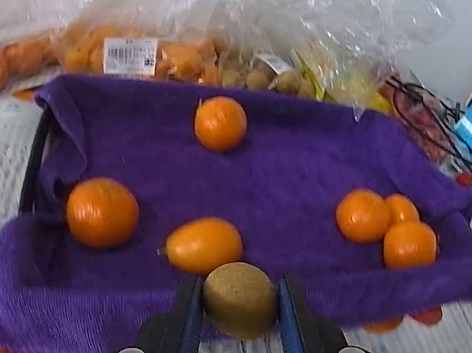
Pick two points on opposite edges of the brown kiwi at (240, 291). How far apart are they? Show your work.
True span ≈ 2.5 cm
Endpoints: (240, 261), (240, 339)
Span in the image = 339 − 261 = 78 px
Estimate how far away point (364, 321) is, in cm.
22.0
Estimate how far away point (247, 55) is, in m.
0.39
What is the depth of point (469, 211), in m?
0.30
